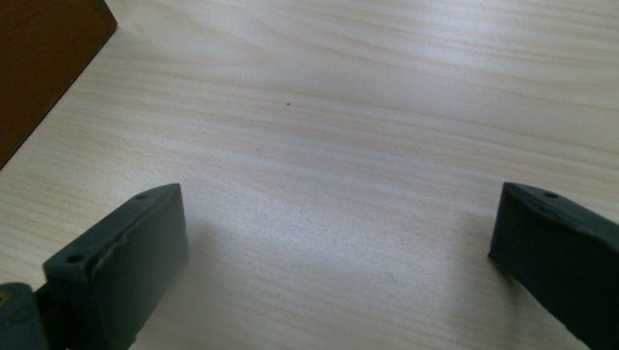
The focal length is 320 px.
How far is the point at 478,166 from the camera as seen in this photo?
4.36 inches

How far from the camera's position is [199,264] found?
0.323 feet

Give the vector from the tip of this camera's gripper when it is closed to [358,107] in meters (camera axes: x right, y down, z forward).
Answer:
(0.010, -0.033, 0.011)

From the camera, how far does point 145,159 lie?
0.376 ft

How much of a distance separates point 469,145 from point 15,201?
0.162 meters

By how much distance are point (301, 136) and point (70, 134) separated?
0.088m

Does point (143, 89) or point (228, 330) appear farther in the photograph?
point (143, 89)

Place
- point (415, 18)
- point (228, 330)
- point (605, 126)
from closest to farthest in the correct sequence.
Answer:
point (228, 330) → point (605, 126) → point (415, 18)

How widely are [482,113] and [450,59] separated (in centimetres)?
2.9

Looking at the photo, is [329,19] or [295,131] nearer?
[295,131]

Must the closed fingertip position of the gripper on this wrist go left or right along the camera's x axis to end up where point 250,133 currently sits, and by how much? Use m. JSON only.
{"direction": "left", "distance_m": 0.031}

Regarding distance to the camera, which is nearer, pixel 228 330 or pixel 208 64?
pixel 228 330

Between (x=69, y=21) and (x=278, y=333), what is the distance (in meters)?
0.140

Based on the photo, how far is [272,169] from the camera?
0.112 meters

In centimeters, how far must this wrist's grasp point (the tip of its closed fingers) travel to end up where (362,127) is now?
2.8

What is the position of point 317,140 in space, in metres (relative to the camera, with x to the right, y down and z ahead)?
(0.003, -0.012, 0.117)

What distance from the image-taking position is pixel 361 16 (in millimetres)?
146

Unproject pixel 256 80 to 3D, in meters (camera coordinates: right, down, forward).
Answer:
(-0.022, -0.039, 0.130)

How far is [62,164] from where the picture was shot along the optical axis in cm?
11.6

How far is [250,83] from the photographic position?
0.130m

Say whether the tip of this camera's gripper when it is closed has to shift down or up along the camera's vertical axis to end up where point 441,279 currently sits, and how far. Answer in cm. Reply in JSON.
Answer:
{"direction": "down", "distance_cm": 2.5}

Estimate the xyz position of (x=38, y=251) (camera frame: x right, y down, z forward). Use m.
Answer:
(-0.088, 0.025, 0.102)

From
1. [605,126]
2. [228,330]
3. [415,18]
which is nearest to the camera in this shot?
[228,330]

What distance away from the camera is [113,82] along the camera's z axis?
5.17 inches

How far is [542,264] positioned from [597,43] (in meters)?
0.126

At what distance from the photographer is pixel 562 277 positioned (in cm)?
6.5

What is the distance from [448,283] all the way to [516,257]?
0.022 m
